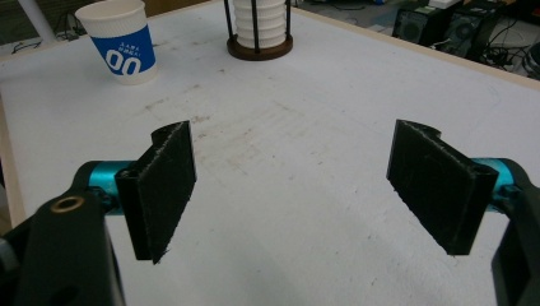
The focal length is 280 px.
Q1. Which one is closer up, the surface at (x=347, y=189) or the surface at (x=41, y=288)?
A1. surface at (x=41, y=288)

Q2. How far do you reckon the surface at (x=208, y=227) is from the surface at (x=382, y=253) (centimeters)?
A2. 12.9

Q3. Find the real distance, not the image one, between the surface at (x=330, y=92) and the surface at (x=107, y=152). Report lengths in centimeters.
A3. 26.0

Q4. Along the viewing direction, how far away is the surface at (x=107, y=152) (centimeters)?
A4. 28.4

Q5. I'd like the distance from the camera to the surface at (x=208, y=227). Report lengths in centimeters.
A5. 21.4

Q6. What's the range from the camera to the surface at (x=103, y=80) (centimeters)?
A6. 39.5

Q7. How far from the camera would you say the surface at (x=382, y=253) is (centimeters)?
A7. 19.3

